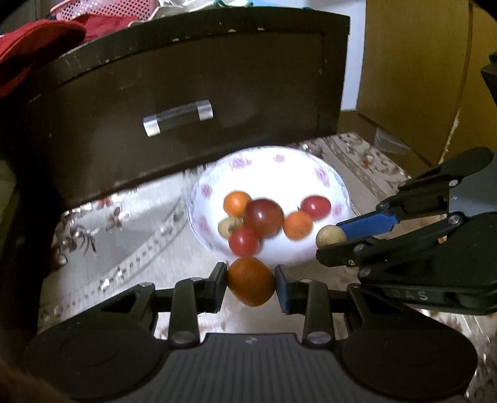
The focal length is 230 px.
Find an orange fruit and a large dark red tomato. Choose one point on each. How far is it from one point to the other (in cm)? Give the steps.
Orange fruit: at (251, 281), depth ≈ 13.3 cm
Large dark red tomato: at (263, 214), depth ≈ 21.7 cm
Gap across the image ≈ 4.2 cm
Depth gap = 21.7 − 13.3 = 8.4 cm
Total distance = √(gap across the image² + depth gap²) = √(4.2² + 8.4²) = 9.4 cm
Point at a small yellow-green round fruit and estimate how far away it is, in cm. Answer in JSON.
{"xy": [330, 234], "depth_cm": 16.9}
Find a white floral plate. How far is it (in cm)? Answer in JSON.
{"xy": [283, 175], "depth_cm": 29.6}
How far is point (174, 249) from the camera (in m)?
0.25
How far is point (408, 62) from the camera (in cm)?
48.9
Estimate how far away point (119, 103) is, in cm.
22.5
